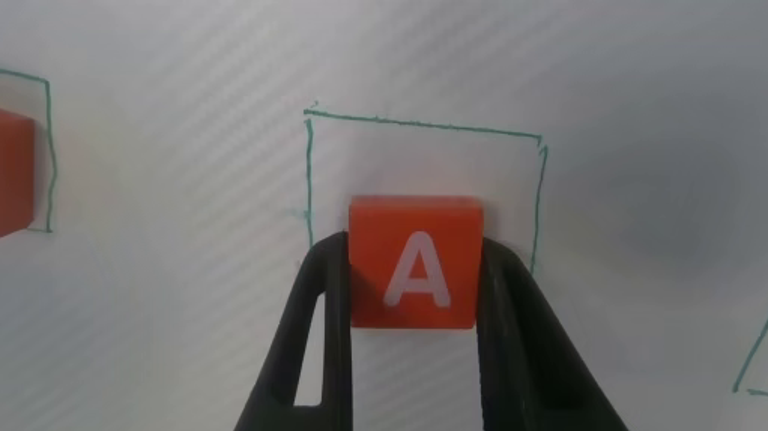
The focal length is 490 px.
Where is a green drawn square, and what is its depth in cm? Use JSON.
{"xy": [424, 125], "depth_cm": 11.4}
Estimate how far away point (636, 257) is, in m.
0.12
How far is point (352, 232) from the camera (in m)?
0.11
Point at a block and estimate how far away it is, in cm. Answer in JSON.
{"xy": [415, 263], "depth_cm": 11.2}
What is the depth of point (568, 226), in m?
0.12
